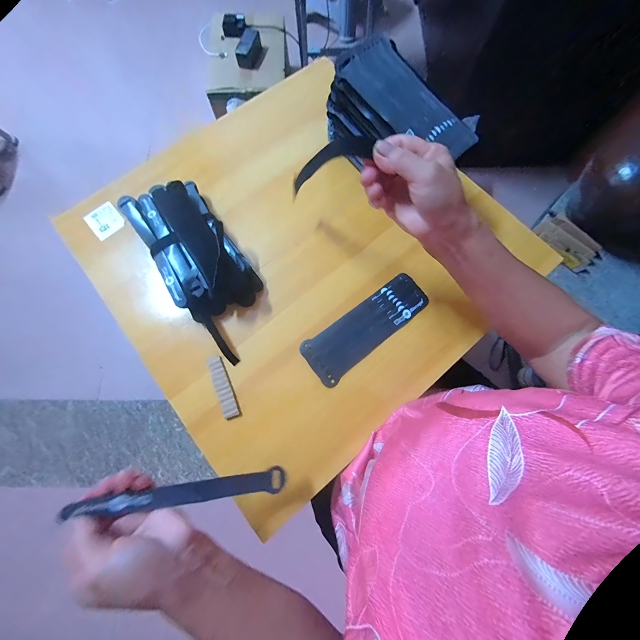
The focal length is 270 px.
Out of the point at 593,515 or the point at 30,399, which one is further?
the point at 30,399

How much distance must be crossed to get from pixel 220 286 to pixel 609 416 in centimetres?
42.2

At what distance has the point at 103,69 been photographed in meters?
1.730

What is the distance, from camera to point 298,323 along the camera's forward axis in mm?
414

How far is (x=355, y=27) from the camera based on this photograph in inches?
49.00

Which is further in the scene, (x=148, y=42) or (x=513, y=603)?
(x=148, y=42)

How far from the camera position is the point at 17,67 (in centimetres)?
154.4

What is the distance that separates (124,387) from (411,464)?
95.2 centimetres

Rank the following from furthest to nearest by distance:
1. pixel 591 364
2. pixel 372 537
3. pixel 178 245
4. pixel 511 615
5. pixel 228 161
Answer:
pixel 228 161
pixel 178 245
pixel 591 364
pixel 372 537
pixel 511 615

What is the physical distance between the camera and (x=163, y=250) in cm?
40.4

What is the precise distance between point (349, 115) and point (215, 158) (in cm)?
26.1

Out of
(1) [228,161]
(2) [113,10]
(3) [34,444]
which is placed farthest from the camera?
(2) [113,10]

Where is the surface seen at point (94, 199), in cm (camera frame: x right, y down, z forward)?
(-38.3, -20.5, 46.4)

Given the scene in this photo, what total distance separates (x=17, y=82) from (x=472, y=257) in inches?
103.19

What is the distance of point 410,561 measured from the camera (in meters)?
0.187

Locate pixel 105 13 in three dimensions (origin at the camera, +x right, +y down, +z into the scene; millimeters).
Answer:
(-1252, -1788, 1594)

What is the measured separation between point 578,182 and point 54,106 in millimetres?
2732

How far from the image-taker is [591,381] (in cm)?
24.9

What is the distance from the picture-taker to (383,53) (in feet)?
1.205

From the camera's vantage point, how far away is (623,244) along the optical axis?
2.770 feet

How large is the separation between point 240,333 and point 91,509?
23.3 cm

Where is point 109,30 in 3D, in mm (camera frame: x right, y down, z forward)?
(-1266, -1741, 1641)

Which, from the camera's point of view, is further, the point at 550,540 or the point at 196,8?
the point at 196,8
